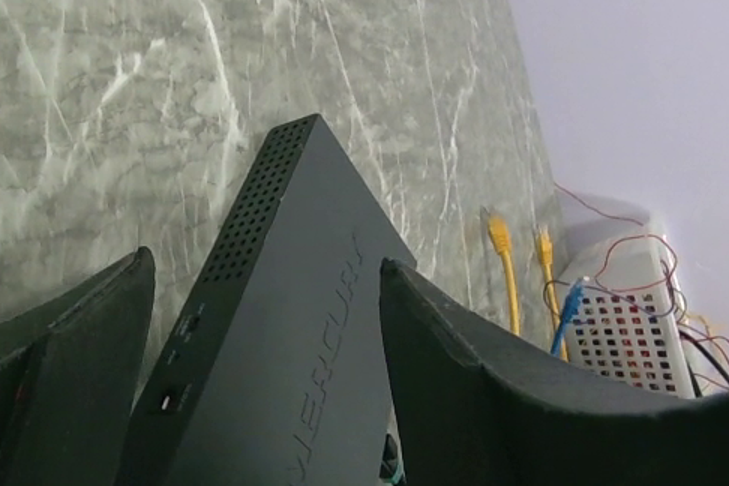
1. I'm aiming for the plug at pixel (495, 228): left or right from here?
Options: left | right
right
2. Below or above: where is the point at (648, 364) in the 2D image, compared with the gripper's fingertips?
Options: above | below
below
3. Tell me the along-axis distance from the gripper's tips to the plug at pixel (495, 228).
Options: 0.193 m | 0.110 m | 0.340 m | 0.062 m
0.193 m
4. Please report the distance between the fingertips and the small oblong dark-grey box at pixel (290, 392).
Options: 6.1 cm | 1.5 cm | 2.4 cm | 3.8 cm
6.1 cm
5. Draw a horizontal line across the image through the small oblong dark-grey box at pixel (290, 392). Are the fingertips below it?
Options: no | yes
no
